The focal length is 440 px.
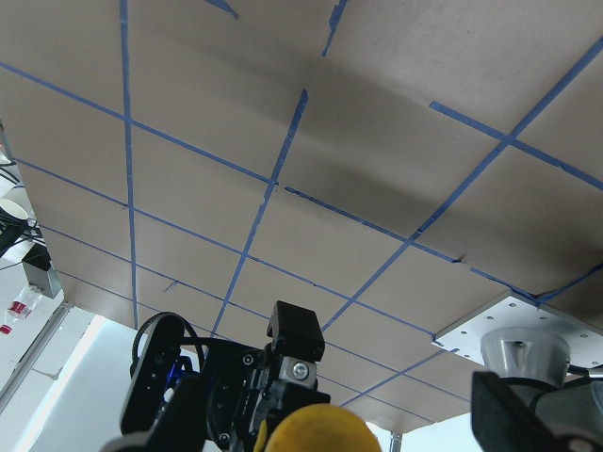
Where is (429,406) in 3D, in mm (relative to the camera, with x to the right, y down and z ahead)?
(359, 516, 1253)

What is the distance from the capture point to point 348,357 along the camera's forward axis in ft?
3.72

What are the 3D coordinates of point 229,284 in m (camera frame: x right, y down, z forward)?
(-0.170, 0.135, 1.004)

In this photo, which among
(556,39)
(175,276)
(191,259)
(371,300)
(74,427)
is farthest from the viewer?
(74,427)

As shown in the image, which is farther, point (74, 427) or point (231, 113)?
point (74, 427)

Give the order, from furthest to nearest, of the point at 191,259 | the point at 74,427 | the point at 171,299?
1. the point at 74,427
2. the point at 171,299
3. the point at 191,259

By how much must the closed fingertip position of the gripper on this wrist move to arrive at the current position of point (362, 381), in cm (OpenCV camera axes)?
(15.5, 38.4, 108.2)

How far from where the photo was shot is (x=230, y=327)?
120.0 cm

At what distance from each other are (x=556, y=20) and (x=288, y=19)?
0.26 meters

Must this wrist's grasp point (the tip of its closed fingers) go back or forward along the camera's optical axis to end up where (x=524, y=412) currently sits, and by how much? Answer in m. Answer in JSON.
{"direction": "back", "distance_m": 0.044}

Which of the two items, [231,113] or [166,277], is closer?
[231,113]

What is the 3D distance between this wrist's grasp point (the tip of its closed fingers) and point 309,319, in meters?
0.12

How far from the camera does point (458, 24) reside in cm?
43.1

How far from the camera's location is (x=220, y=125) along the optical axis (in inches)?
24.54

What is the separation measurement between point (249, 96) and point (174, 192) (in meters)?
0.29

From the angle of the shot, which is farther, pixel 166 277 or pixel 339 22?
pixel 166 277

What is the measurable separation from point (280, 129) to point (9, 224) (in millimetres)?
974

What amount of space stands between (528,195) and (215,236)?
1.805 ft

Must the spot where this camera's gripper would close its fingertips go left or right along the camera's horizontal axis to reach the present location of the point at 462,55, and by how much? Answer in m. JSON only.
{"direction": "right", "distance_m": 0.152}

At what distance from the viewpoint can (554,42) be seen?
1.376ft

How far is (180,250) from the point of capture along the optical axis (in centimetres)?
94.0

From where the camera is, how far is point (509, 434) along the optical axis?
0.12m

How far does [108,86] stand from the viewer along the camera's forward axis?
624 mm

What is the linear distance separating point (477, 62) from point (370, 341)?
2.384ft

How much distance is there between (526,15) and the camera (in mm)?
408

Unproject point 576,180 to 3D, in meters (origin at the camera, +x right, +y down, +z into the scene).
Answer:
(0.332, -0.056, 0.532)

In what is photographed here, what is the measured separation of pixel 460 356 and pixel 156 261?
715 mm
